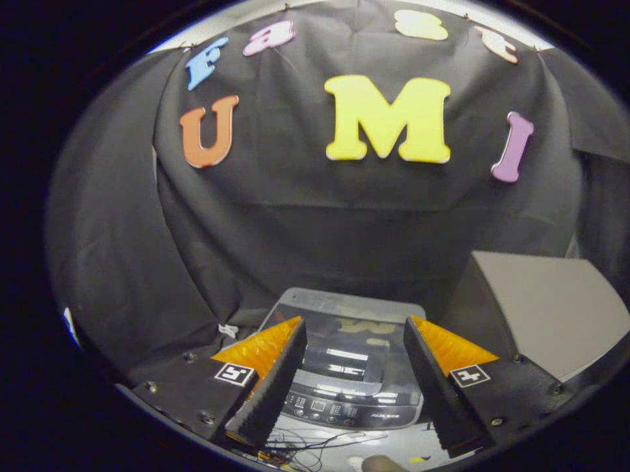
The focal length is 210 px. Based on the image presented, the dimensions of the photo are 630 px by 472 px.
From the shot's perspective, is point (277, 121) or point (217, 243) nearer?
point (277, 121)

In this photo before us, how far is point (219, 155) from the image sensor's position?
0.65 m

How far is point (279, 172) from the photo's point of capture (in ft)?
2.13

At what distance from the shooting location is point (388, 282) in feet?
2.51

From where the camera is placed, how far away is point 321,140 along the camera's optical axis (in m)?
0.57

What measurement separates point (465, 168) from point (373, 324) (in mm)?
582

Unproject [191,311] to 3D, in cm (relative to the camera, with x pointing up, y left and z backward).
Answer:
(-46.0, 72.0, -95.8)

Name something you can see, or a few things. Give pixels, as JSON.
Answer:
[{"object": "small washer", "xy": [354, 387]}]

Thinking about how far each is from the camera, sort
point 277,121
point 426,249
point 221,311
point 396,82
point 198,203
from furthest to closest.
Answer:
point 221,311
point 198,203
point 426,249
point 277,121
point 396,82

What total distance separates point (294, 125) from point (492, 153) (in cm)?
62.8

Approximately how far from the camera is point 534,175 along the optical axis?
0.39m

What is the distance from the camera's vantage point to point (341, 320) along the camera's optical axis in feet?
1.51

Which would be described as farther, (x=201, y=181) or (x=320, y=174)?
(x=201, y=181)

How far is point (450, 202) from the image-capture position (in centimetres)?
56.1

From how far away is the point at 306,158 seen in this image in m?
0.61

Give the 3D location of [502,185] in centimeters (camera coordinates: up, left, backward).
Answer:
(20.2, -60.4, -47.3)

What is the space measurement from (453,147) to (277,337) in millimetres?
668

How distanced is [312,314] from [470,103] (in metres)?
0.83
